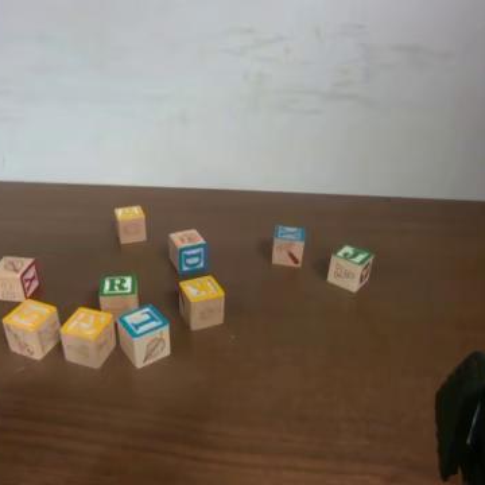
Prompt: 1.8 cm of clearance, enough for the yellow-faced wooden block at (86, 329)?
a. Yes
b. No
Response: b. No

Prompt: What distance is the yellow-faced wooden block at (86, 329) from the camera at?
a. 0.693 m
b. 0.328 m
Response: b. 0.328 m

